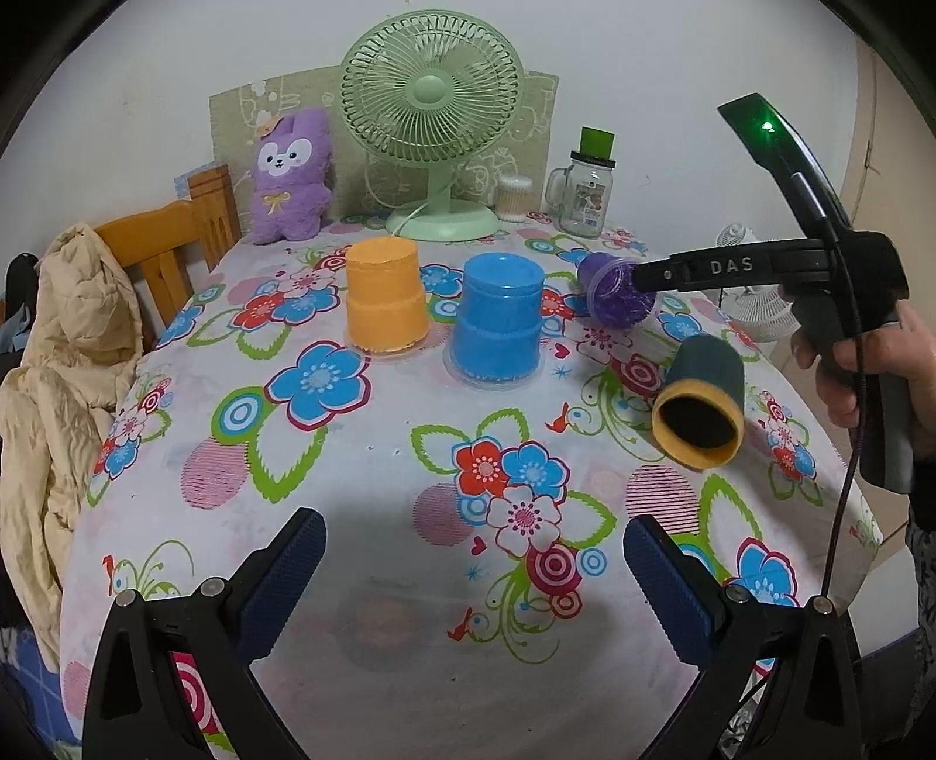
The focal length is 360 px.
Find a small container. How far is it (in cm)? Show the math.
Location: (492, 346)
Endpoints: (491, 384), (499, 252)
Size in pixels = sqrt((499 - 491)^2 + (384 - 252)^2) = 132 px
Actual size: about 9.2 cm
Distance from the camera = focal length * actual size / size in pixels = 360 * 9.2 / 132 = 25.1 cm
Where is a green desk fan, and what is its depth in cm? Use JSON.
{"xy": [420, 120], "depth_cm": 30.0}
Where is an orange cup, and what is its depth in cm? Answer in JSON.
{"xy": [388, 317], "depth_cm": 24.6}
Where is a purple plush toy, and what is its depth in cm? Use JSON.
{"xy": [291, 193], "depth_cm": 40.5}
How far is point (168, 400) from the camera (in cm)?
22.6
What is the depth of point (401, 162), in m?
0.36
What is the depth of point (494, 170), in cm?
53.4
